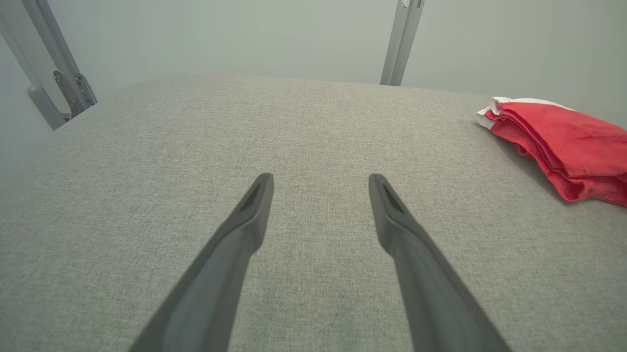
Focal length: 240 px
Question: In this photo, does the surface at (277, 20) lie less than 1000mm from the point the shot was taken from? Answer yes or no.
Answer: Yes

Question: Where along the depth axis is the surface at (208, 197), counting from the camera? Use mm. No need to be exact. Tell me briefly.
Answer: Relative to the camera, the surface at (208, 197) sits at a depth of 202mm.

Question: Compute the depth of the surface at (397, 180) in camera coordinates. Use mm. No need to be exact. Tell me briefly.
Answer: The surface at (397, 180) is at a depth of 227mm.

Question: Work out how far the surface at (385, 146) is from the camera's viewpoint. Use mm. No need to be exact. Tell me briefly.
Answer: Relative to the camera, the surface at (385, 146) sits at a depth of 265mm.

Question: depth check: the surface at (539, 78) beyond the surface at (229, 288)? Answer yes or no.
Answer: Yes

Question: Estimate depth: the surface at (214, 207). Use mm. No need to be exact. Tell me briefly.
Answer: From where the picture was taken, the surface at (214, 207) is about 195mm away.

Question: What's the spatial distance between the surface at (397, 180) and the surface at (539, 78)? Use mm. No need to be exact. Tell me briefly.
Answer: The segment joining the surface at (397, 180) and the surface at (539, 78) has a length of 835mm.

